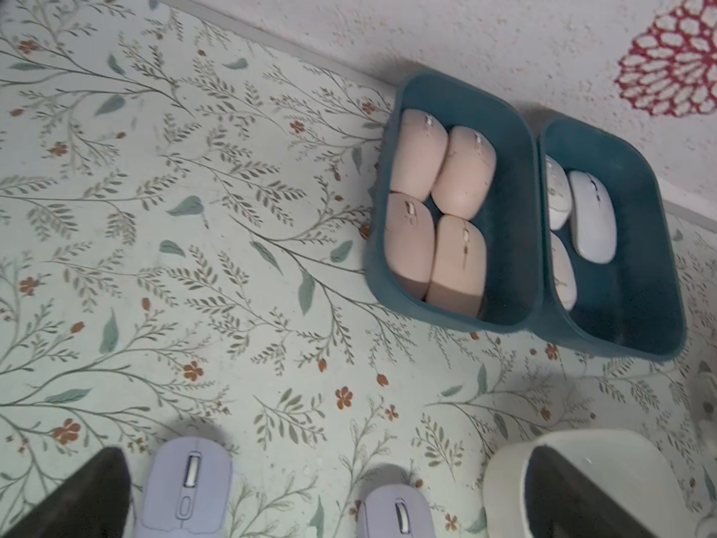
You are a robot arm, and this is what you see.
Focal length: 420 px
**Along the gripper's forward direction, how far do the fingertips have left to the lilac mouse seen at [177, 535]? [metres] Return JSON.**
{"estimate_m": 0.093}

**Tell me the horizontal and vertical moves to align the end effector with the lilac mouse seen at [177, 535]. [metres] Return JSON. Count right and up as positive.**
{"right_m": -0.099, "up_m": -0.193}

